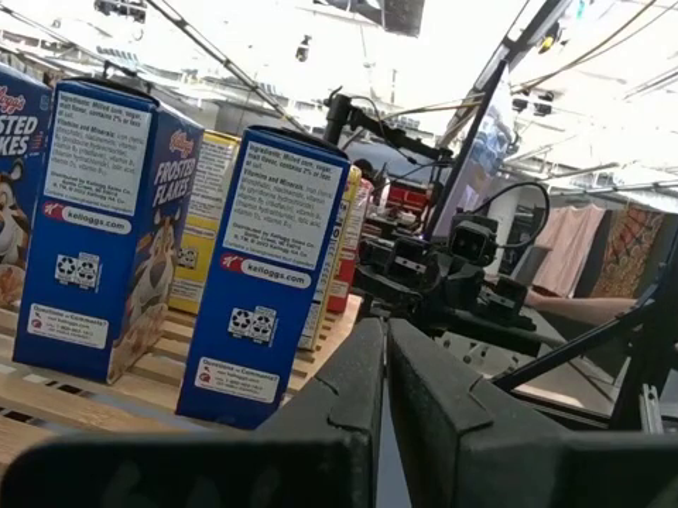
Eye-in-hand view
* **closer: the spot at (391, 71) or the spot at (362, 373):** The spot at (362, 373)
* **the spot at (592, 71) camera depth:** 4.11m
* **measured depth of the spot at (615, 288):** 4.44m
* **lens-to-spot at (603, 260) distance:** 4.76m
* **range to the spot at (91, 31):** 4.73m
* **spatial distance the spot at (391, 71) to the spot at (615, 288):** 3.05m
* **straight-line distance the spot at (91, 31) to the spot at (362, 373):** 5.80m
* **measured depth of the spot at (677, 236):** 0.69m
